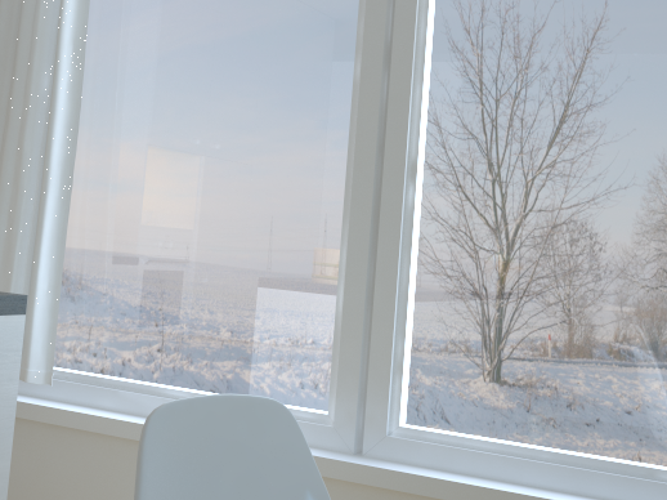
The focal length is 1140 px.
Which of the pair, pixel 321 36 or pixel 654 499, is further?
pixel 321 36

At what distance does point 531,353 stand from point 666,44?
2.82ft

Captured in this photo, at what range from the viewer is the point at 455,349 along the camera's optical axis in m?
3.12

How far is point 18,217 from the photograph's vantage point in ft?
11.4

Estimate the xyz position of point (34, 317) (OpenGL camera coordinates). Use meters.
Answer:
(-0.91, -0.21, -3.43)

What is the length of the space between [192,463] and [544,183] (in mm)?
1797

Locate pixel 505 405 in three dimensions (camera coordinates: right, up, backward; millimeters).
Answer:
(440, -396, -3066)

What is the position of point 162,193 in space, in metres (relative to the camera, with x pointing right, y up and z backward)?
(-0.53, 0.17, -3.49)

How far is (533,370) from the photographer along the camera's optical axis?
3.04m

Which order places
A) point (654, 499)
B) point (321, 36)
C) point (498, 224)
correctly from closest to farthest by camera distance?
point (654, 499)
point (498, 224)
point (321, 36)

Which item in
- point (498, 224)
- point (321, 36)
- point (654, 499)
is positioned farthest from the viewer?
point (321, 36)

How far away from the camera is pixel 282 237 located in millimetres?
3328

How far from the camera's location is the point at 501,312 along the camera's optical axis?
3.07 metres

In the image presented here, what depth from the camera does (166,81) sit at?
3499mm

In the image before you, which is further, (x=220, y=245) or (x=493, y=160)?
(x=220, y=245)

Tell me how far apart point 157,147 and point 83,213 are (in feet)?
1.12

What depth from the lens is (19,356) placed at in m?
2.31

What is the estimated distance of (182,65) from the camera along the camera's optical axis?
11.4 feet

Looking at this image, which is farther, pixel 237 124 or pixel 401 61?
pixel 237 124

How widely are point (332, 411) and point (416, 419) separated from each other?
0.24m

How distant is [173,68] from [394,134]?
780 millimetres

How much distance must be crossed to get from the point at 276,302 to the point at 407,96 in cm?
71

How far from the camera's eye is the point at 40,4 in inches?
137
